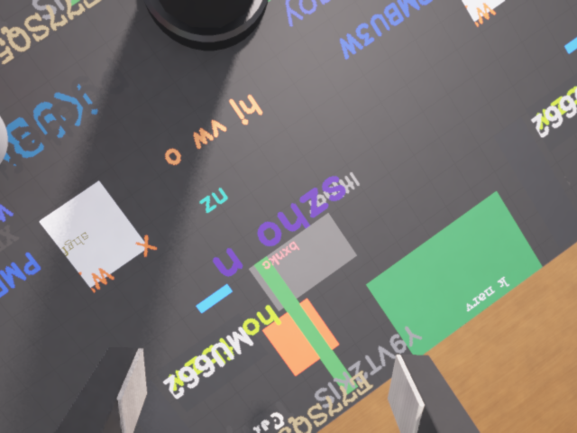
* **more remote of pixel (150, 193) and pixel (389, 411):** Pixel (389, 411).
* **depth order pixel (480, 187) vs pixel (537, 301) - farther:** Pixel (537, 301).
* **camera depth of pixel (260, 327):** 30 cm.
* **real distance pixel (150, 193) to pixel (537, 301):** 132 cm.
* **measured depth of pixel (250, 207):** 29 cm.
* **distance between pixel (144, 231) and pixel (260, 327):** 11 cm.
